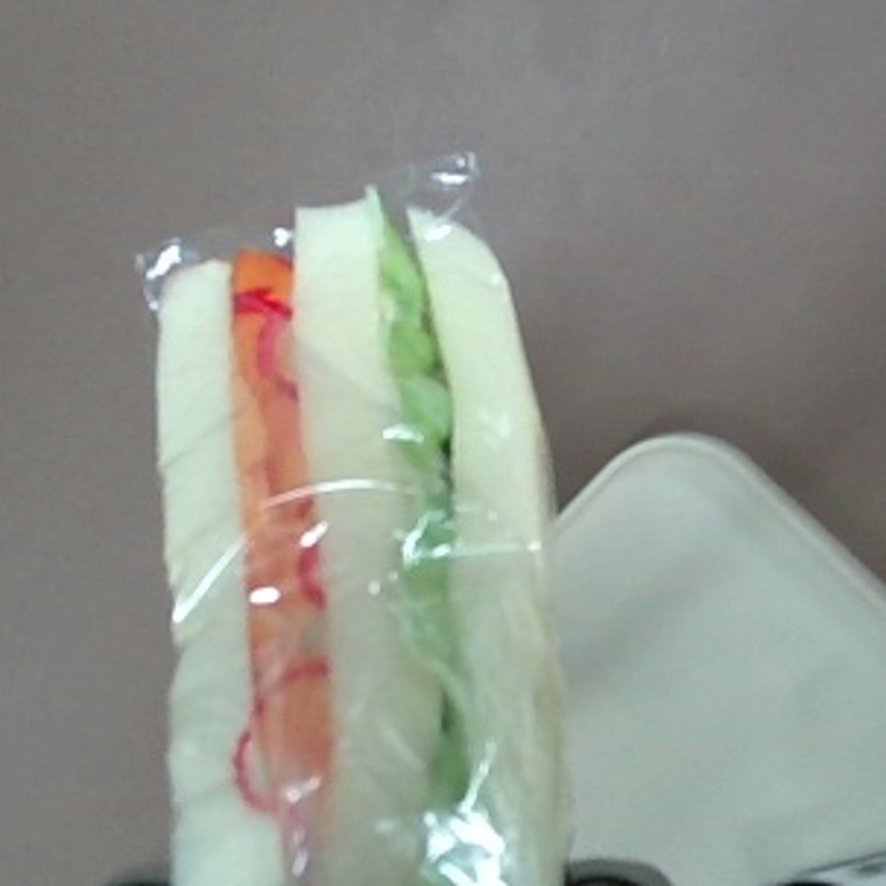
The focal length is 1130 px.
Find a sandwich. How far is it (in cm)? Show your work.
Pixel: (366, 764)
Edge pixels: (176, 659), (550, 648)
Span in the image = √((550 − 176)² + (659 − 648)²) = 374 px
Actual span ≈ 4.2 cm
Distance = focal length × actual span / span in the image = 1130 × 4.2 / 374 = 12.7 cm
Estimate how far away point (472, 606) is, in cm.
12.6
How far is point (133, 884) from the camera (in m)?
0.12
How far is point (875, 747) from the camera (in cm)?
41.0
